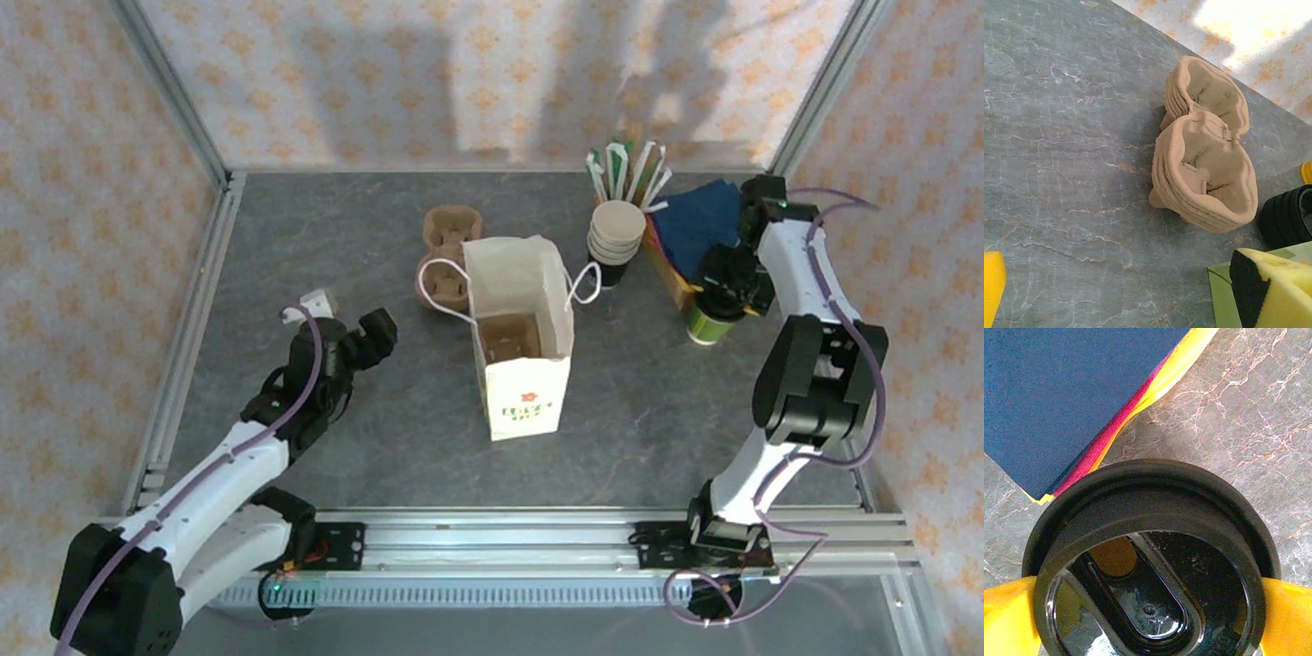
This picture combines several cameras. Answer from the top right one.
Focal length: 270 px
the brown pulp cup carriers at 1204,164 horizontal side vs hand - right
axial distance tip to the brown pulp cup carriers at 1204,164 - 8 in
